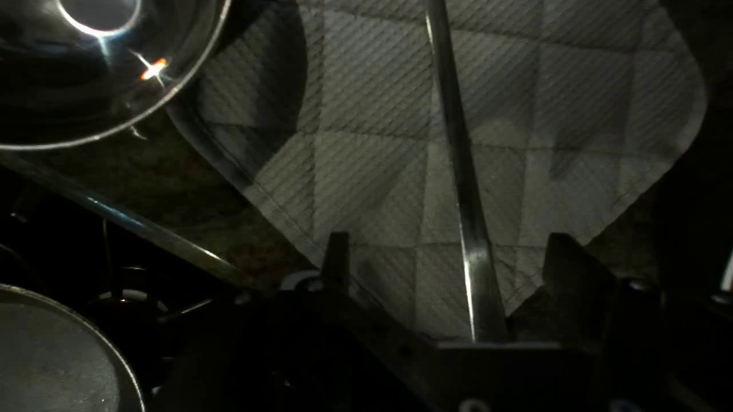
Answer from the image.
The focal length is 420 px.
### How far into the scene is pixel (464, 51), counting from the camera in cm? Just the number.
19

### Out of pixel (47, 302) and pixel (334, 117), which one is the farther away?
pixel (47, 302)

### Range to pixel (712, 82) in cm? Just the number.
24

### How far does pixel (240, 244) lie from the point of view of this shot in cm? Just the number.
20

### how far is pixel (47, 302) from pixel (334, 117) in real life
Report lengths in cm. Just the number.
21

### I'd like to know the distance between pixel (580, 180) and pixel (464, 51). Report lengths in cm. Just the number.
9

